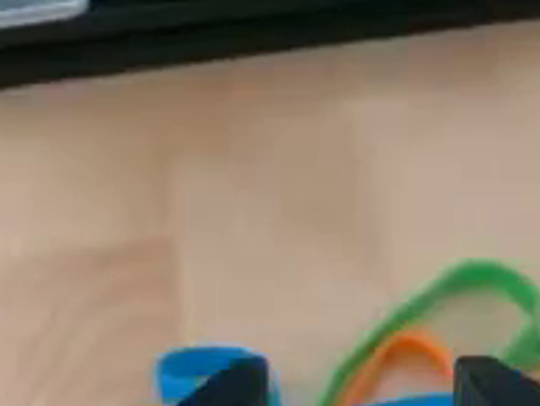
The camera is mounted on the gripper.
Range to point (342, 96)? Around 25 cm.
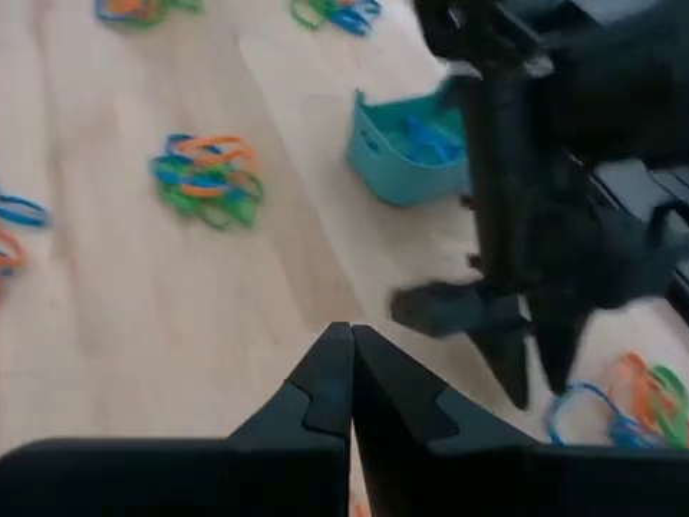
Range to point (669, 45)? Around 20 cm.
